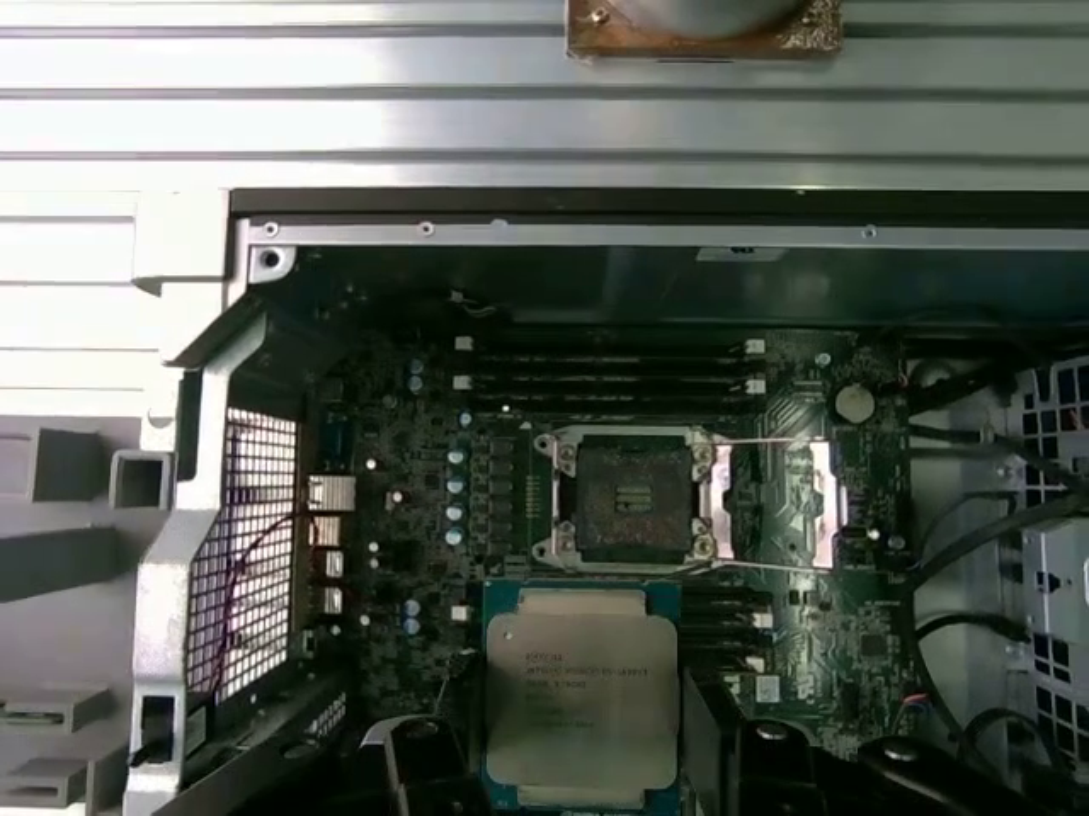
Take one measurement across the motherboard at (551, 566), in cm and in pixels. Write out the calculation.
True span ≈ 28.6 cm
Endpoints: (347, 566), (909, 566)
Span in pixels = 909 − 347 = 562 px
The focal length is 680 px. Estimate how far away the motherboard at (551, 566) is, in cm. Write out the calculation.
Depth = focal length × true span ÷ span in pixels = 680 × 28.6 ÷ 562 = 34.6 cm
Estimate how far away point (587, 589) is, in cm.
16.0
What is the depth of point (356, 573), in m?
0.344
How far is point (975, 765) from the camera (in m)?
0.314
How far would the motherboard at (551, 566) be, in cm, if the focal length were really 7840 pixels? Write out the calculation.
Depth = focal length × true span ÷ span in pixels = 7840 × 28.6 ÷ 562 = 399.0 cm
